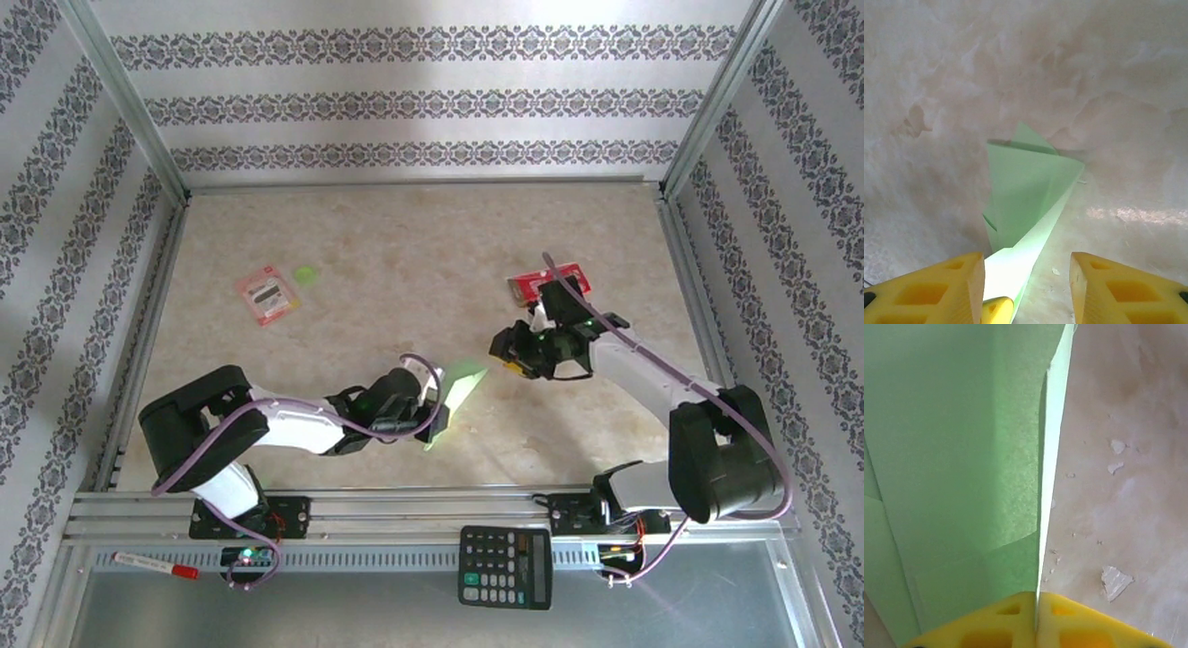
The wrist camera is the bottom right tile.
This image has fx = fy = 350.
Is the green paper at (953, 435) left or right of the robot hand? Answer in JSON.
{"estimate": "left"}
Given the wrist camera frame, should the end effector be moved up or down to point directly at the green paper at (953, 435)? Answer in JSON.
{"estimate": "up"}
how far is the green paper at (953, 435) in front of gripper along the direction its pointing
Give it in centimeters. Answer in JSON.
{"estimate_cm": 3.9}
